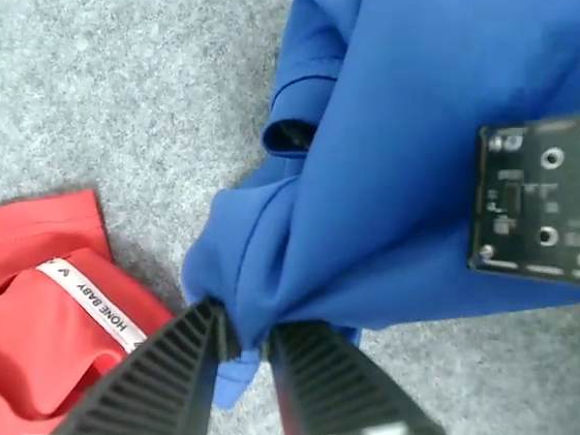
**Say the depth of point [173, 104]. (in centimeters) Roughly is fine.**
20cm

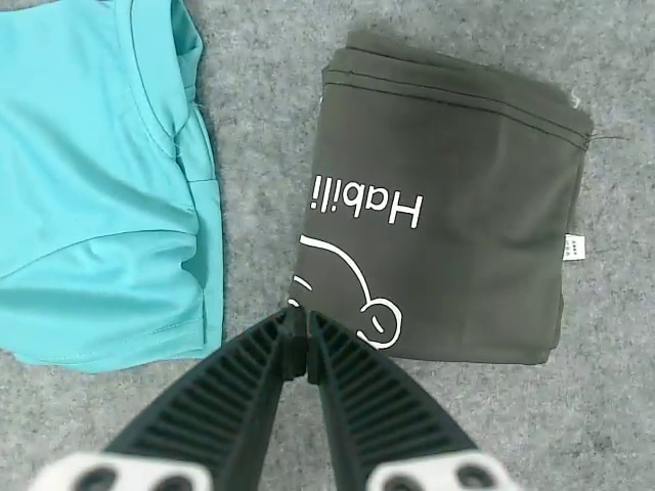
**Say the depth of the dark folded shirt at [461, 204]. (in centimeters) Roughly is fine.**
27cm

